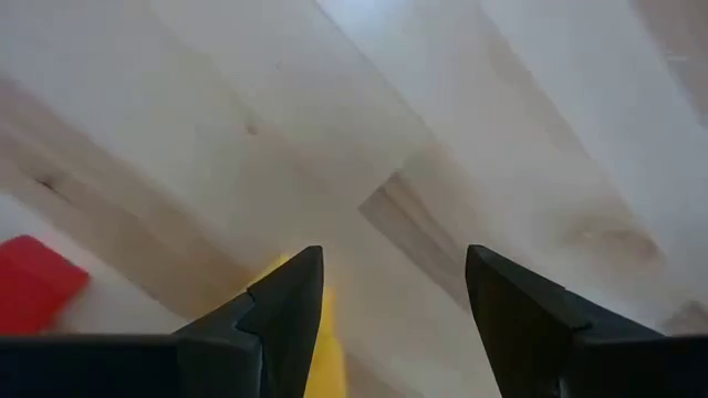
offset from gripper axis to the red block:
13 centimetres left, then 2 centimetres down
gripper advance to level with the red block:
2 centimetres
